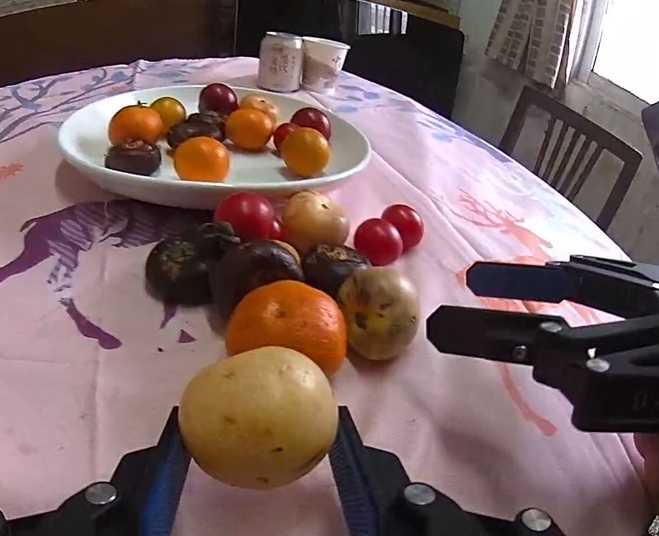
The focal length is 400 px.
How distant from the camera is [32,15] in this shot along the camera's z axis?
0.789 metres

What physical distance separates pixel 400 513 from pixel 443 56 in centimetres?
176.9

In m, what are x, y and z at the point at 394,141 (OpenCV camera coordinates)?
(0.078, -0.146, 0.445)

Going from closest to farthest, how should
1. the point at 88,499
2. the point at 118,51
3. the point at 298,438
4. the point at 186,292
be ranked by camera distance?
the point at 88,499 → the point at 298,438 → the point at 186,292 → the point at 118,51

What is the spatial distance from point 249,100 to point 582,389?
1.213ft

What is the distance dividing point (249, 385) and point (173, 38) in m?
1.333

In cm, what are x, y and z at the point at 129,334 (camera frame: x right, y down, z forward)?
(-9.1, 2.9, 16.6)

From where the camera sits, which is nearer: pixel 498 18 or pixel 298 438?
pixel 298 438

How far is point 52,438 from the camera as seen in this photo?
115 mm

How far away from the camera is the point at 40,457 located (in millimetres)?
106

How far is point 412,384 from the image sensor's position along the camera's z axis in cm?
17.4

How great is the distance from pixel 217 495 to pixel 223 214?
12.5cm

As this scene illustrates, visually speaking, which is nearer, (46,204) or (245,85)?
(46,204)

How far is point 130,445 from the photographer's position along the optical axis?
12.3cm

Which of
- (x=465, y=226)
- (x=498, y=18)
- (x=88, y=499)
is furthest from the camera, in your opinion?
(x=498, y=18)

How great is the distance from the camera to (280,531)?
110 mm

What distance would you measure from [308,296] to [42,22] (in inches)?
51.71

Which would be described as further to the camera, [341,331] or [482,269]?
[482,269]

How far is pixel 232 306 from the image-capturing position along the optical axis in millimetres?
170

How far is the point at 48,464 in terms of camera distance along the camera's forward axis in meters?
0.105

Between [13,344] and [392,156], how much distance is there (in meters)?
0.374

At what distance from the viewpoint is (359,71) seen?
1.368 metres

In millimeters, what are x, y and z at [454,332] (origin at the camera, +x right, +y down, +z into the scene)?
(48, 23, 146)
